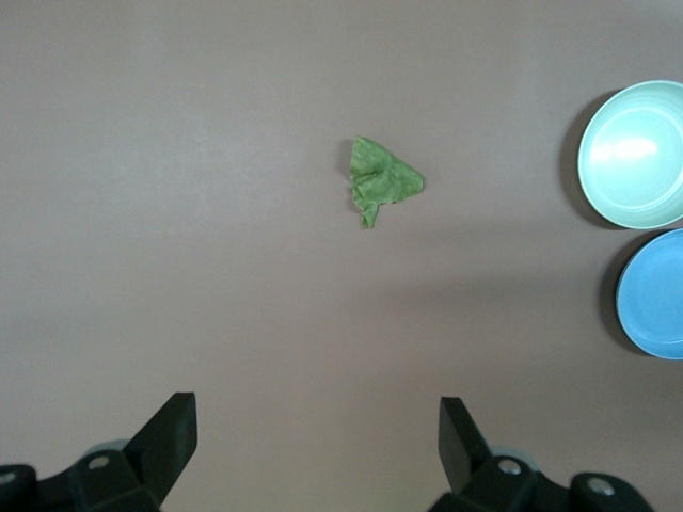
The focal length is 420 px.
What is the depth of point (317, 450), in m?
0.648
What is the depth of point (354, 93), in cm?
57.2
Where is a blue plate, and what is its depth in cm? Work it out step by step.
Location: (651, 283)
Edges: (649, 242), (649, 352)
Size in the image = 352 - 242 = 110 px
Physical size: about 16.5 cm
Depth = focal length * physical size / size in the image = 420 * 16.5 / 110 = 63.0 cm
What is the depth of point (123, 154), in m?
0.579
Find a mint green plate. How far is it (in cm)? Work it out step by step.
Location: (632, 143)
Edges: (630, 86), (630, 227)
Size in the image = 227 - 86 = 141 px
Physical size: about 19.2 cm
Depth = focal length * physical size / size in the image = 420 * 19.2 / 141 = 57.2 cm
